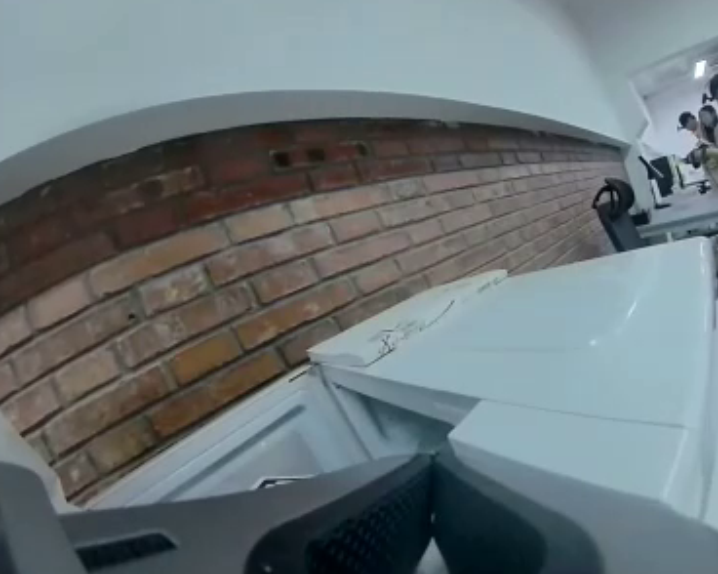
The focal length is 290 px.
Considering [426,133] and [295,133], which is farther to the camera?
[426,133]

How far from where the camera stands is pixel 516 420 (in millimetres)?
105

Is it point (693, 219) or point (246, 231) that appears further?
point (693, 219)

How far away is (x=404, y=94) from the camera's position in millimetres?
597

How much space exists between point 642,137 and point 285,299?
3443 mm

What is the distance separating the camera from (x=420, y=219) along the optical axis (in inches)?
28.94

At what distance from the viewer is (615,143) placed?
1744 mm

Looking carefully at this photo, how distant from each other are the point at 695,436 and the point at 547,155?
152.5 cm

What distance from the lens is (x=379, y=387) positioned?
0.258 m

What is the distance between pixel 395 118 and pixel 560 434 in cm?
84.8

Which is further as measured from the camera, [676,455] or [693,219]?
[693,219]

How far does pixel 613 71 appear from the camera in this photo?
5.961 feet

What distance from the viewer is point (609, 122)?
5.211 ft

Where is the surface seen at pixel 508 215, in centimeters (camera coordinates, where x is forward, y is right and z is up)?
(91.2, 49.8, 25.6)

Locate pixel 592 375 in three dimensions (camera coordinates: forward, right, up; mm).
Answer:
(101, 102, -39)

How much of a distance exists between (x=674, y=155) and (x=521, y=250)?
11.547ft

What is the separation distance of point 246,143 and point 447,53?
59.3cm

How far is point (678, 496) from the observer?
36 mm

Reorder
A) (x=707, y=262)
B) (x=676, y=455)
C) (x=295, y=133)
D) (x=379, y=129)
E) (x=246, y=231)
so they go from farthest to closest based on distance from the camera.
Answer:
(x=379, y=129) > (x=295, y=133) > (x=246, y=231) > (x=707, y=262) > (x=676, y=455)

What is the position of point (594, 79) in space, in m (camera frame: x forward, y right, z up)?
(1.621, 1.728, 1.757)

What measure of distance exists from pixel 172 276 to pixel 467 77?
86.3cm

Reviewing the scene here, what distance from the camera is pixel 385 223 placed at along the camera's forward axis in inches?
27.04

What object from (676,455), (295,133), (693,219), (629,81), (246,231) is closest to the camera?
(676,455)
